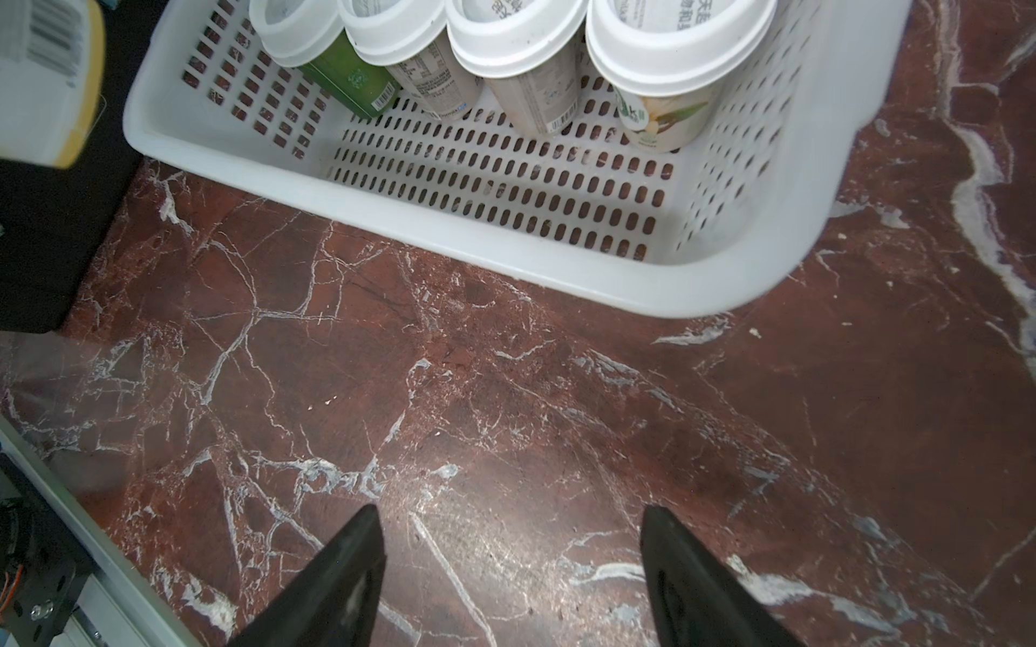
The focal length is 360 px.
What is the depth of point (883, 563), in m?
0.15
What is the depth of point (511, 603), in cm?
19.1
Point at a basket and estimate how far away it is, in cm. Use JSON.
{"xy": [660, 234], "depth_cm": 20.1}
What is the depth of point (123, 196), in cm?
39.4
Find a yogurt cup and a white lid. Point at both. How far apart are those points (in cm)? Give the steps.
Yogurt cup: at (397, 30), depth ≈ 19.1 cm
White lid: at (656, 63), depth ≈ 14.2 cm
Offset across the image ≈ 12.6 cm
Depth offset = 19.1 - 14.2 = 4.9 cm
Distance = √(offset across the image² + depth offset²) = √(12.6² + 4.9²) = 13.5 cm
